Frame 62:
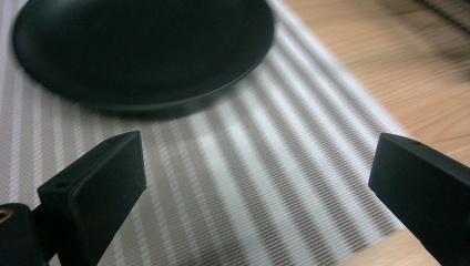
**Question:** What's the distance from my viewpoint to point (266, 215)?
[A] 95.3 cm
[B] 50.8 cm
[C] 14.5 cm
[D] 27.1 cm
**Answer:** C

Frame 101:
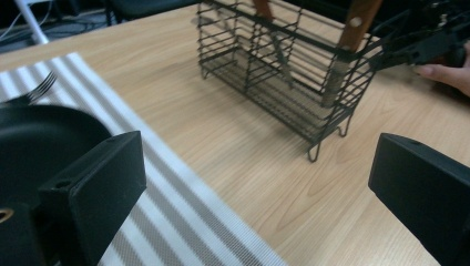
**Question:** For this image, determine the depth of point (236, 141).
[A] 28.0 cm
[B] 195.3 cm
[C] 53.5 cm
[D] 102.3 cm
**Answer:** A

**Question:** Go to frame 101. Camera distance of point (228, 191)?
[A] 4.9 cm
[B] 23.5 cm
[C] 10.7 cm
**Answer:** B

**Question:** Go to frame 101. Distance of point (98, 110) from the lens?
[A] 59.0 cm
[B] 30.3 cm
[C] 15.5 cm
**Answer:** B

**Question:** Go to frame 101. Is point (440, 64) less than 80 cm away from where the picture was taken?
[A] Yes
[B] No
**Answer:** A

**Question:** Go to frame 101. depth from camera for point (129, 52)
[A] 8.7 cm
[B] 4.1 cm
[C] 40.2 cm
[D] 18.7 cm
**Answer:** C

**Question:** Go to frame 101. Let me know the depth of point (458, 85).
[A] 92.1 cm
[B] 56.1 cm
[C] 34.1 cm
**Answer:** C

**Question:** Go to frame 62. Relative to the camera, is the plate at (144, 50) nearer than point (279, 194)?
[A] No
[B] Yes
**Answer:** A

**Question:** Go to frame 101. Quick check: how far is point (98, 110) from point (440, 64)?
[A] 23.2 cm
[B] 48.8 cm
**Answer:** B

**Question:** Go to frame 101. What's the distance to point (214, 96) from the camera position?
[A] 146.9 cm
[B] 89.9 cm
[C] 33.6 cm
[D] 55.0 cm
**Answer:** C

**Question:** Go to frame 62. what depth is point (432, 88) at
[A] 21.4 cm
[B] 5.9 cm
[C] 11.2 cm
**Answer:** A

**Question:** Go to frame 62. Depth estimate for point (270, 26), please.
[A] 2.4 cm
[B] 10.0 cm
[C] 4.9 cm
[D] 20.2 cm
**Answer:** D

